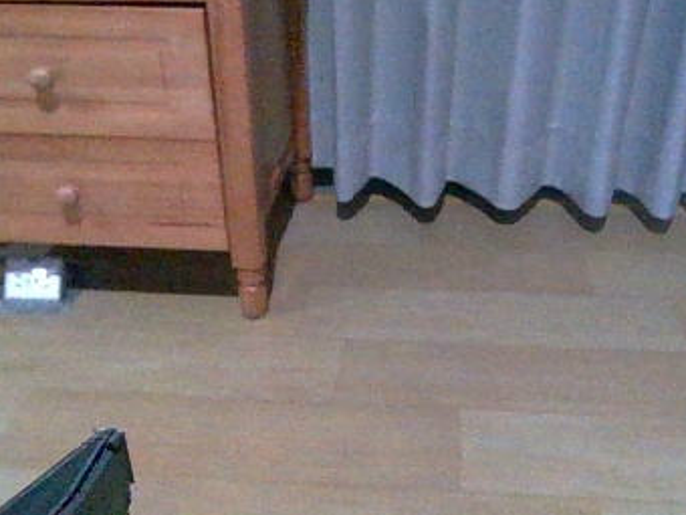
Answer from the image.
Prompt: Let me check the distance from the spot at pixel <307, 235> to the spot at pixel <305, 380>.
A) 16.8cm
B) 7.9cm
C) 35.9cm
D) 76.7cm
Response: C

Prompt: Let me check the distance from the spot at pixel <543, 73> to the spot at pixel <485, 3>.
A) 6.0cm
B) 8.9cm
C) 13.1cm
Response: C

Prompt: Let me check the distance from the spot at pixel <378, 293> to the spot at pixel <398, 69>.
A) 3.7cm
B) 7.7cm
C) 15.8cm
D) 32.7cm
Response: D

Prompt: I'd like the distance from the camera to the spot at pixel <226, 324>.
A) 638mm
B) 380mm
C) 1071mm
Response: C

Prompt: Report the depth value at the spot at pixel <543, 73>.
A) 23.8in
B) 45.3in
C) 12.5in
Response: B

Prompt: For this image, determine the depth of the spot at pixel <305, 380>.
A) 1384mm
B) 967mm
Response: B

